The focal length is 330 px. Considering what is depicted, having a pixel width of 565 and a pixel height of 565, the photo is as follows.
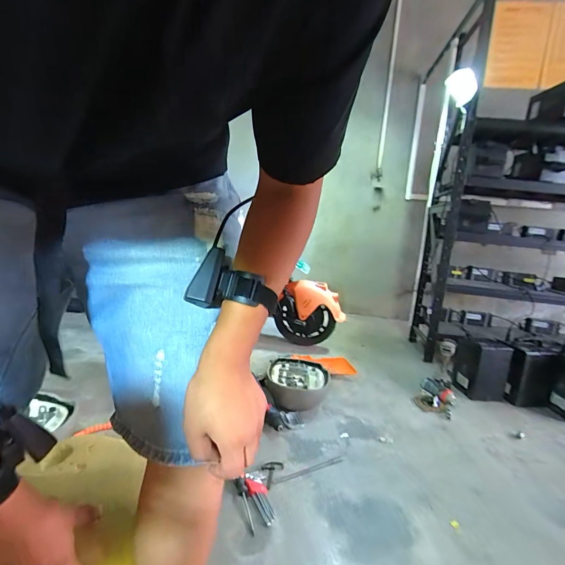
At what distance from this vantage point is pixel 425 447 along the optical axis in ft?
3.879

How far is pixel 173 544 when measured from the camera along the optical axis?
0.429 meters

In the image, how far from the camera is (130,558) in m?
0.476

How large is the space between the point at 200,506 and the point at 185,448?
105mm

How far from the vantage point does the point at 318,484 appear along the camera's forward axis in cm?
96.4

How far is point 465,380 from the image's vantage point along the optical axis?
1.563m

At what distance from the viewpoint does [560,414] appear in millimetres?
1408

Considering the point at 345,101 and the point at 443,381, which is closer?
the point at 345,101

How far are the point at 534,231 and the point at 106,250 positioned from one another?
219.0cm

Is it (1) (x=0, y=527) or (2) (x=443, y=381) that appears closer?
(1) (x=0, y=527)

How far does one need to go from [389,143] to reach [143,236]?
262.7 cm

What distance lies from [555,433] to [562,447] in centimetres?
10.8

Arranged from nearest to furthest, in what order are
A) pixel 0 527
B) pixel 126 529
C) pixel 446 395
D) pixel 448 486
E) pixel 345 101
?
1. pixel 345 101
2. pixel 0 527
3. pixel 126 529
4. pixel 448 486
5. pixel 446 395

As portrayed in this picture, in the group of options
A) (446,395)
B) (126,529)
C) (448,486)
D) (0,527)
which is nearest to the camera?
(0,527)

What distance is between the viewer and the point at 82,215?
0.374m

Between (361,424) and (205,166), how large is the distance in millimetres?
1122

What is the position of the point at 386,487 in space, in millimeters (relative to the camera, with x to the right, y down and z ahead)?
(300, 594, 965)

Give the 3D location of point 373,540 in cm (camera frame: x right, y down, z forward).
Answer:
(21.8, 62.0, 80.2)

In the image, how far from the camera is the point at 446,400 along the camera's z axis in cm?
142.1

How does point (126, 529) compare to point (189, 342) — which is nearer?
point (189, 342)

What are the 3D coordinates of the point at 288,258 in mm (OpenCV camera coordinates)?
(8, -28, 391)

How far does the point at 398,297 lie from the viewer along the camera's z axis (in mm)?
2544

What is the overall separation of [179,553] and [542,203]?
2179 millimetres
